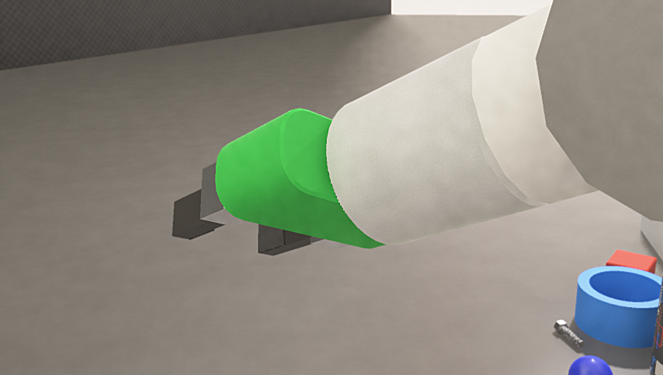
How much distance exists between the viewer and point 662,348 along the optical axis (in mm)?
616

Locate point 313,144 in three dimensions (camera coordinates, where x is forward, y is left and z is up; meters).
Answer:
(0.285, 0.008, 0.019)

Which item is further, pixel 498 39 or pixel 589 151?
pixel 498 39

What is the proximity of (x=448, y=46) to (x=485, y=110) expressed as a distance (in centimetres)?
322.2

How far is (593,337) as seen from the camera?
0.71 m

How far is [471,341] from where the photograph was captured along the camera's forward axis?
71.3cm

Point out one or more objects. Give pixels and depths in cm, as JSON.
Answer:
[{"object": "bolt", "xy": [568, 333], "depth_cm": 70.5}]

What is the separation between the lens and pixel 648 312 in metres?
0.67

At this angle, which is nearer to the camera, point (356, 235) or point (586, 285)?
point (356, 235)

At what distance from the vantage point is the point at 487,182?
0.24m

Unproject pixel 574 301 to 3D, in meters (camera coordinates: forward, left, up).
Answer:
(0.786, -0.294, -0.138)

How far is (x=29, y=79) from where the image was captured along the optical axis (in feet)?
9.12

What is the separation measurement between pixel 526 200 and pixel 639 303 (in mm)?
517

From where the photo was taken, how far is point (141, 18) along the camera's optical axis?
12.117 ft

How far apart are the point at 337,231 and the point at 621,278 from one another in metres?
0.55

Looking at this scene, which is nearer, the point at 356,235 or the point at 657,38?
the point at 657,38

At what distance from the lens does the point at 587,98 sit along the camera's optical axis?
0.610ft

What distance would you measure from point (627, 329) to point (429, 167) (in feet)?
1.76
